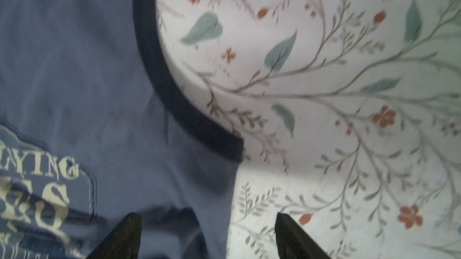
Right now, the grey-blue cloth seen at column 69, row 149 is thirteen centimetres from the gripper tips.
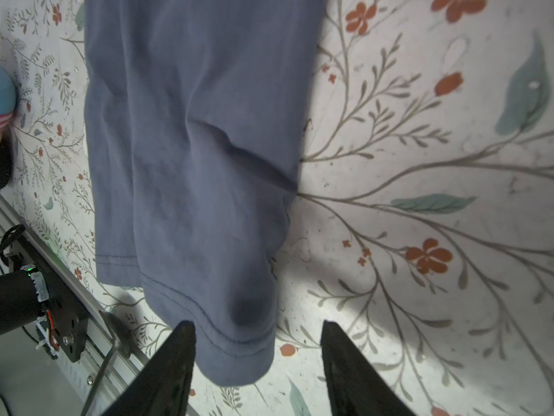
Right now, the cloth seen at column 199, row 71 is thirteen centimetres from the gripper tips.
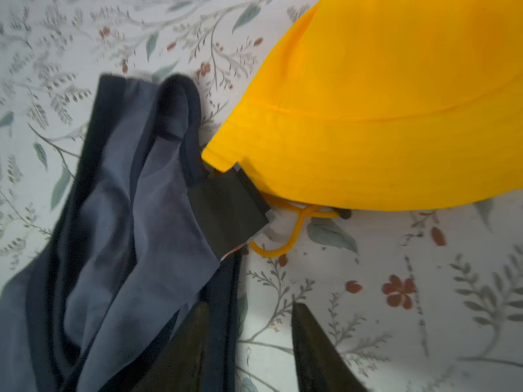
Right now, the yellow hat is fourteen centimetres from the gripper tips.
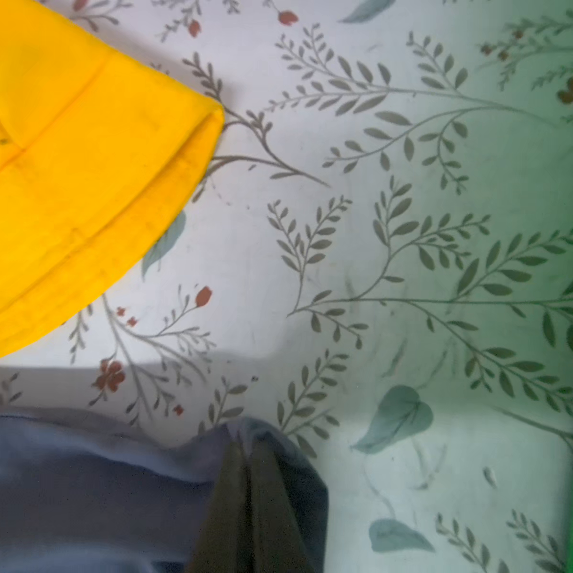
Right now, the grey-blue cloth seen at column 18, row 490 is eleven centimetres from the gripper tips.
